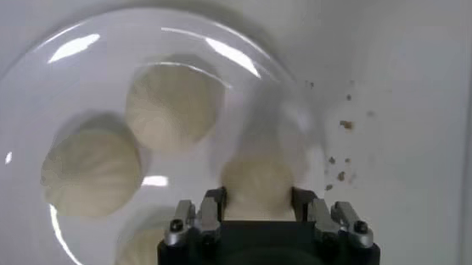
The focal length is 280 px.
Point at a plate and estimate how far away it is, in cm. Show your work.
Location: (66, 84)
Endpoints: (75, 24), (161, 225)
Size in pixels = √((161 - 75)² + (225 - 24)²) = 219 px
True size ≈ 19.9 cm
Depth = focal length × true size / size in pixels = 280 × 19.9 / 219 = 25.4 cm
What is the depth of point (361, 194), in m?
0.310
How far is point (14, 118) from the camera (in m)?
0.242
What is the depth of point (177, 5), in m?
0.277
